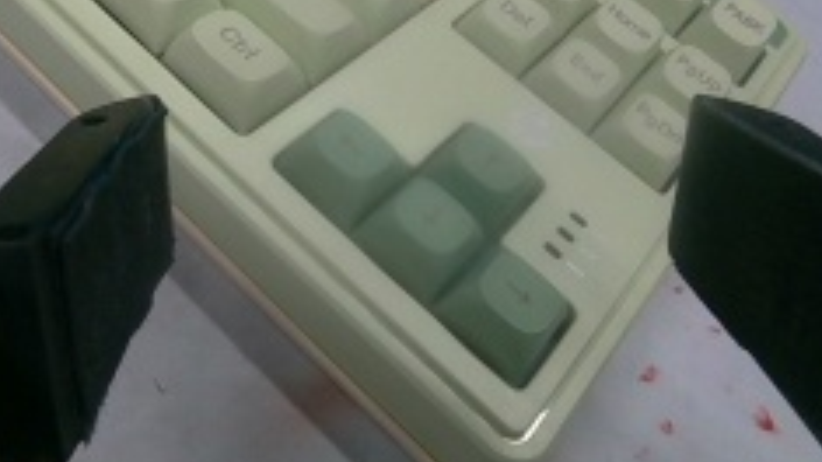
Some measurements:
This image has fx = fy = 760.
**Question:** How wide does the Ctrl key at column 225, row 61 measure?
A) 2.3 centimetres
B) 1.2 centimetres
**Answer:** A

